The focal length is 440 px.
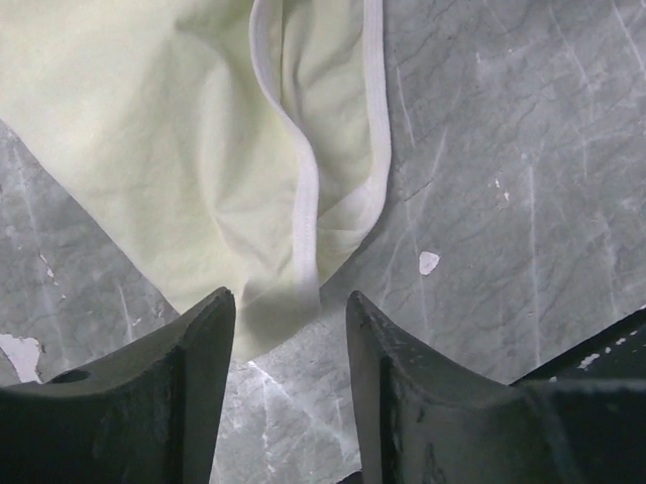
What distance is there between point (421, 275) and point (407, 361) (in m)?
0.108

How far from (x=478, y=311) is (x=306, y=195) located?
95 mm

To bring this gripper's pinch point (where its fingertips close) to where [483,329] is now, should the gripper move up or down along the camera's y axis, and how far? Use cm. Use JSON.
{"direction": "down", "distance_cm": 2.1}

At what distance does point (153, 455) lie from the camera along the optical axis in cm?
6.7

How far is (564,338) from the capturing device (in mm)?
203

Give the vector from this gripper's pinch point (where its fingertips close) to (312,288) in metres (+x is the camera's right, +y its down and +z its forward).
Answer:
(0.008, 0.000, 0.020)

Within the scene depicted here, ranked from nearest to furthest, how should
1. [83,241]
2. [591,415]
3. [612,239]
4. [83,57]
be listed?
[591,415]
[83,57]
[83,241]
[612,239]

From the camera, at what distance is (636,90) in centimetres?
18.4

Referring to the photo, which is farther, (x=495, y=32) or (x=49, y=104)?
(x=495, y=32)

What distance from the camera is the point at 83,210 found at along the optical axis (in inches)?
6.69

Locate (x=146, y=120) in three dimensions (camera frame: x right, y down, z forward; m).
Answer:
(-0.062, -0.043, 0.152)

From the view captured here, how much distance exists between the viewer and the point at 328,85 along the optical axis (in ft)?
0.561

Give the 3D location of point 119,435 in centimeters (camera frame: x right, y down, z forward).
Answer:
(-2.6, 2.5, 5.5)

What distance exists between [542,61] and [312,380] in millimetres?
165

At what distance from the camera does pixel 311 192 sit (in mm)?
163

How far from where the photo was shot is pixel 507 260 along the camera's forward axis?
7.59 inches

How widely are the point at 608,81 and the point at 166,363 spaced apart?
0.655 ft

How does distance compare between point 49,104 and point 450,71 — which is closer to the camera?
point 49,104

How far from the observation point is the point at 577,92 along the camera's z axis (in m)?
0.182

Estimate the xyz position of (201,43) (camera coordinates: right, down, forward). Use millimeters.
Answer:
(-42, -68, 148)

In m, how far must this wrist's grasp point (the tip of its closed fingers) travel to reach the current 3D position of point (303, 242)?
0.025

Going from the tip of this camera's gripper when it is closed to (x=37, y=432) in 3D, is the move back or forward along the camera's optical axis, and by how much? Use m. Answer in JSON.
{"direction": "back", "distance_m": 0.106}

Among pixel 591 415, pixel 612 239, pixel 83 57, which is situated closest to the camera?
pixel 591 415

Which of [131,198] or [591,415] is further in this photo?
[131,198]

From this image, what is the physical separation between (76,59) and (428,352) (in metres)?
0.147

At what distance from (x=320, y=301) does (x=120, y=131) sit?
0.319 feet

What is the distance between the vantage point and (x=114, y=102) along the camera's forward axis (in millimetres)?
149
